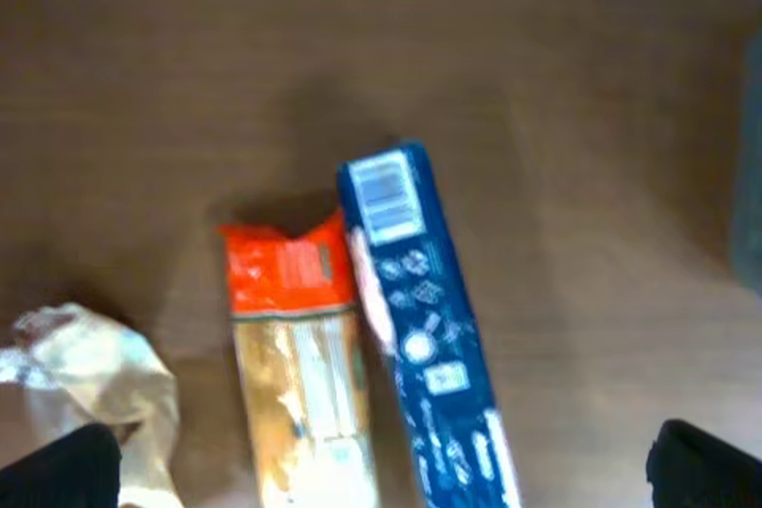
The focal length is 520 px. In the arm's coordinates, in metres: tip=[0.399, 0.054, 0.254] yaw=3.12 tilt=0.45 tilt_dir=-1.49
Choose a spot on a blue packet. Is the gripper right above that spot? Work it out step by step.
Blue packet: pixel (416, 300)
Spot straight below the gripper: (415, 327)
Offset right in the image: about 0.001 m
Offset up in the image: about 0.015 m
Image right, in the arm's axes = (cos(yaw), sin(yaw)) = (cos(3.12), sin(3.12)) = (-1.000, 0.022)
Image up, in the arm's axes = (-sin(yaw), cos(yaw)) = (-0.022, -1.000)
Move = offset right * image right + offset up * image up = 0.001 * (-1.000, 0.022) + 0.015 * (-0.022, -1.000) = (-0.001, -0.015) m
Goal = tip + move = (0.399, 0.054) + (-0.001, -0.015) = (0.398, 0.039) m
Length of the move = sqrt((-0.001)^2 + (-0.015)^2) = 0.015 m
Lined up (within 0.02 m)? 0.015 < 0.02, so yes
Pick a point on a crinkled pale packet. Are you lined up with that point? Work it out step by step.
Crinkled pale packet: pixel (88, 369)
Spot straight below the gripper: (415, 327)
Offset right in the image: about -0.212 m
Offset up in the image: about -0.037 m
Image right, in the arm's axes = (cos(yaw), sin(yaw)) = (cos(3.12), sin(3.12)) = (-1.000, 0.022)
Image up, in the arm's axes = (-sin(yaw), cos(yaw)) = (-0.022, -1.000)
Move = offset right * image right + offset up * image up = -0.212 * (-1.000, 0.022) + (-0.037) * (-0.022, -1.000) = (0.213, 0.032) m
Goal = tip + move = (0.399, 0.054) + (0.213, 0.032) = (0.612, 0.086) m
Length of the move = sqrt(0.213^2 + 0.032^2) = 0.215 m
Lined up (within 0.02 m)? 0.215 >= 0.02, so no
